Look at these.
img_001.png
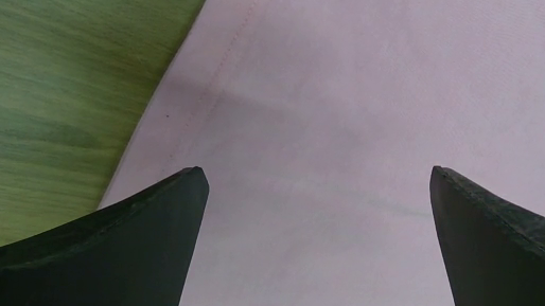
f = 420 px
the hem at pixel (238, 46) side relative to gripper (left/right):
left
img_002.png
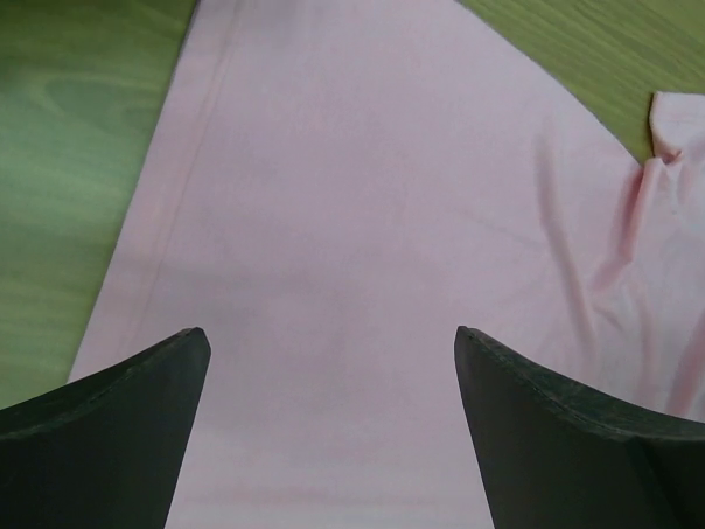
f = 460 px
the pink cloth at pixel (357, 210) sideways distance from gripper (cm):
right: 1.2
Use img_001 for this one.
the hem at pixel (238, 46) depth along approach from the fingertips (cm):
6.0
